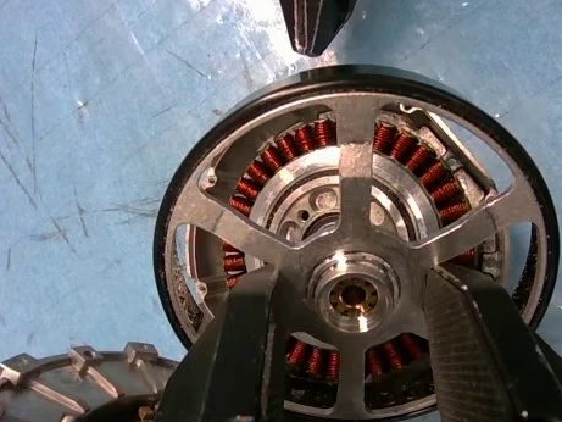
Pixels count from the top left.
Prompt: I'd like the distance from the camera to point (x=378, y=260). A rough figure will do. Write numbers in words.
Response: Ten centimetres.

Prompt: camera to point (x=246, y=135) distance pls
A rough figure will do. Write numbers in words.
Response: Ten centimetres.

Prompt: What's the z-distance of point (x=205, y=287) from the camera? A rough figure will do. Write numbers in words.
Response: Twelve centimetres.

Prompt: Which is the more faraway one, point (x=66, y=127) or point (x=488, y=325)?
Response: Point (x=66, y=127).

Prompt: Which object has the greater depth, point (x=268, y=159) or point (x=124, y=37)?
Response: Point (x=124, y=37).

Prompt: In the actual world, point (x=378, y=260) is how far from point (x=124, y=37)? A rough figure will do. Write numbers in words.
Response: Seventeen centimetres.

